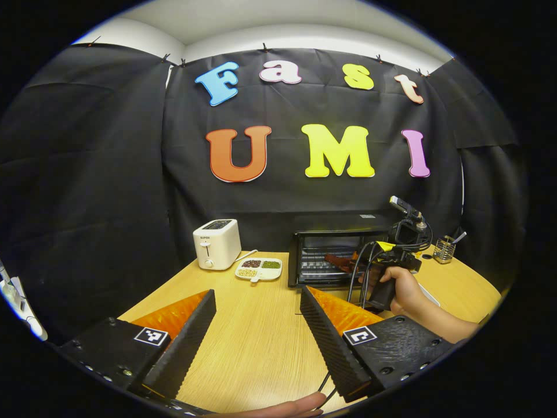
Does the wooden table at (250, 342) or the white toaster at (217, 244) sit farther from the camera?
The white toaster.
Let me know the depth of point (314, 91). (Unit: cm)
75.0 cm.
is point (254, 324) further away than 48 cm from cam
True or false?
False.
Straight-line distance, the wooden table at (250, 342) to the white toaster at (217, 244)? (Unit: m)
0.359 m.
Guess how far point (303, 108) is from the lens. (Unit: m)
0.769 m.
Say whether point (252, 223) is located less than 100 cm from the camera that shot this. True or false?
True.
